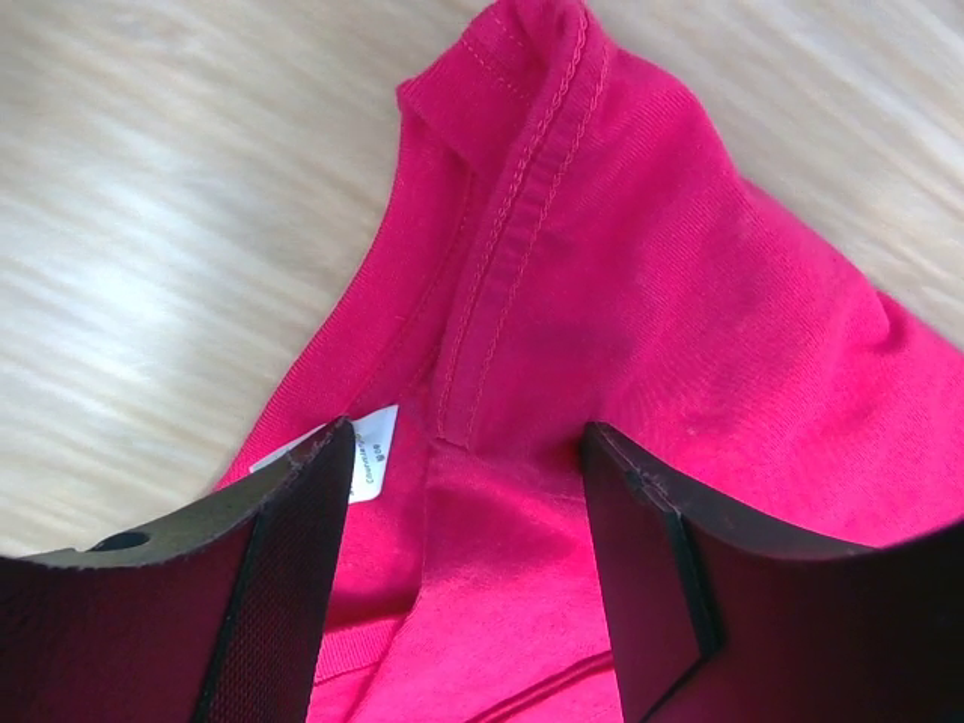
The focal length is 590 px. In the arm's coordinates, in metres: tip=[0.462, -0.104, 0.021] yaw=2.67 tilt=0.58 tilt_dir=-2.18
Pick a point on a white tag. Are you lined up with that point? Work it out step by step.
White tag: at (377, 428)
Spot straight below the gripper: (470, 437)
Error right in the image ~ -0.024 m
Error up in the image ~ 0.002 m
Image right, in the arm's axes = (cos(yaw), sin(yaw)) = (cos(2.67), sin(2.67)) = (-0.891, 0.454)
Image up, in the arm's axes = (-sin(yaw), cos(yaw)) = (-0.454, -0.891)
Move = error right * image right + error up * image up = -0.024 * (-0.891, 0.454) + 0.002 * (-0.454, -0.891) = (0.020, -0.013) m
New position = tip + move = (0.462, -0.104) + (0.020, -0.013) = (0.482, -0.117) m
Distance to move = sqrt(0.020**2 + (-0.013)**2) = 0.024 m
Lined up (within 0.02 m)? 0.024 >= 0.02, so no
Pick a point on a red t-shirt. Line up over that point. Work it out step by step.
Red t-shirt: at (577, 264)
Spot straight below the gripper: (470, 437)
Error right in the image ~ 0.025 m
Error up in the image ~ 0.043 m
Image right, in the arm's axes = (cos(yaw), sin(yaw)) = (cos(2.67), sin(2.67)) = (-0.891, 0.454)
Image up, in the arm's axes = (-sin(yaw), cos(yaw)) = (-0.454, -0.891)
Move = error right * image right + error up * image up = 0.025 * (-0.891, 0.454) + 0.043 * (-0.454, -0.891) = (-0.042, -0.027) m
New position = tip + move = (0.462, -0.104) + (-0.042, -0.027) = (0.420, -0.131) m
Distance to move = sqrt((-0.042)**2 + (-0.027)**2) = 0.050 m
Lined up to begin with (within 0.02 m)? 0.050 >= 0.02, so no
